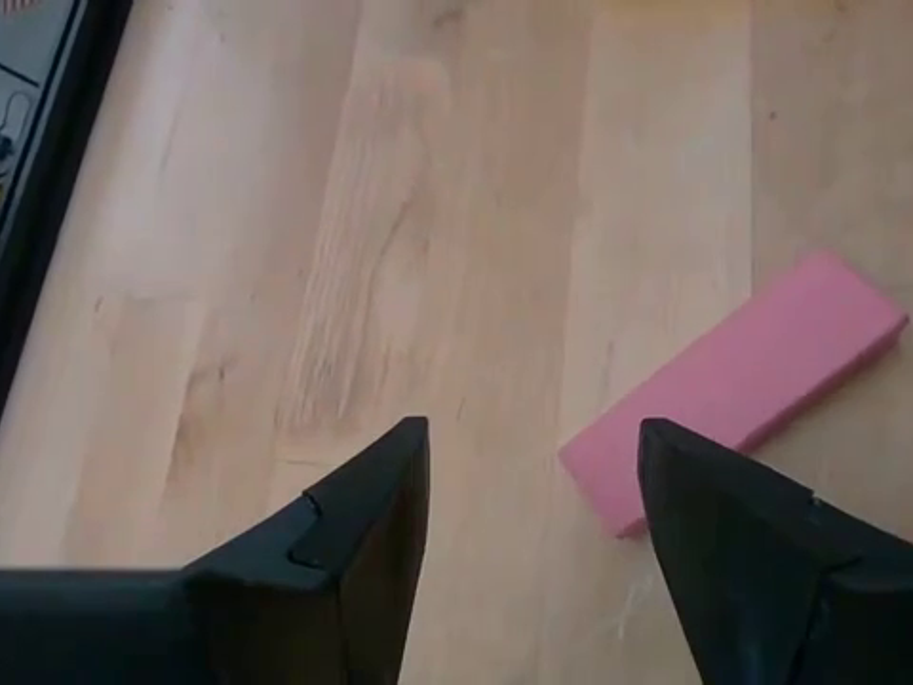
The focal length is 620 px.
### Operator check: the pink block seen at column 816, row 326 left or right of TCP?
Right.

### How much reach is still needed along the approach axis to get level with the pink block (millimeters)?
27 mm.

